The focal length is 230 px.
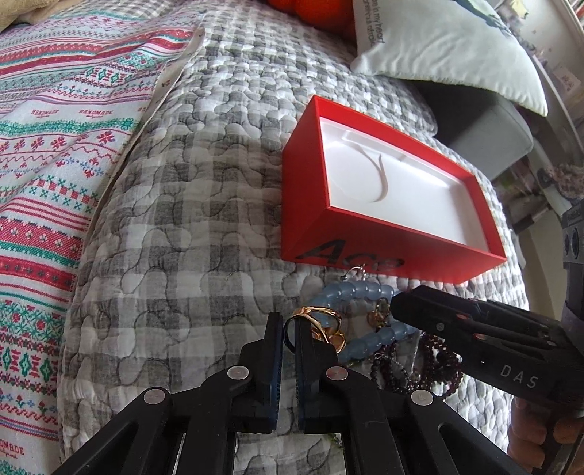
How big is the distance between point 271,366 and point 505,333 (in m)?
0.12

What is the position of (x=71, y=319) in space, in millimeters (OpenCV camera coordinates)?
(-139, 46, 122)

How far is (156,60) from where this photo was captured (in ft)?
0.78

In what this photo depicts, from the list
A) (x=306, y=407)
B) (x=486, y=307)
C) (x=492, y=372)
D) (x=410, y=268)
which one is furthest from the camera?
(x=410, y=268)

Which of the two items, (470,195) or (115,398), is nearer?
(115,398)

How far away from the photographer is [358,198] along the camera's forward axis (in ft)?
0.53

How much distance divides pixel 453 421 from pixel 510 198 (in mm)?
1604

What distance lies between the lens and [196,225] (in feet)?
0.49

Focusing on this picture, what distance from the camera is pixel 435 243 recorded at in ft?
0.47

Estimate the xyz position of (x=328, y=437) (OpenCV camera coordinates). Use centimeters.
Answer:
(1.9, 10.5, 11.9)

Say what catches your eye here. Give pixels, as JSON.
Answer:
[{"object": "gold ring", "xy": [317, 323]}]

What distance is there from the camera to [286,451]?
0.357 feet

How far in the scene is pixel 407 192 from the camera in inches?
7.31

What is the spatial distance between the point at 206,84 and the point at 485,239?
29.4 centimetres

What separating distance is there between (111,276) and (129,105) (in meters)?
0.19

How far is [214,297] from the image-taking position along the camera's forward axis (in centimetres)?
13.6

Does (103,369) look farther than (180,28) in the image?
No

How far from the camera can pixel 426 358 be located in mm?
170
